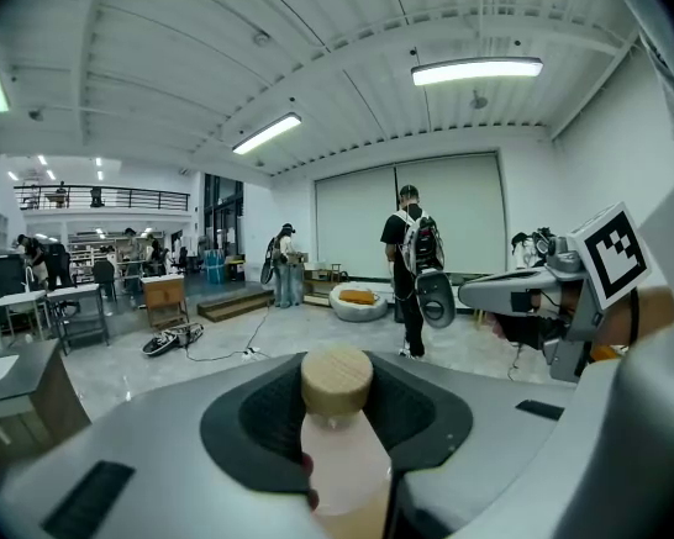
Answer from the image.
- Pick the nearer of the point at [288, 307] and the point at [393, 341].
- the point at [393, 341]
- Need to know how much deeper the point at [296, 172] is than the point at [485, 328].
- approx. 1.78 meters
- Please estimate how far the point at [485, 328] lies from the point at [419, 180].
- approx. 2.64 meters
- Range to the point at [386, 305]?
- approx. 3.12 meters
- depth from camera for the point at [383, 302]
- approx. 3.00 meters
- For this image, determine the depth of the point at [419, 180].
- approx. 3.01 meters
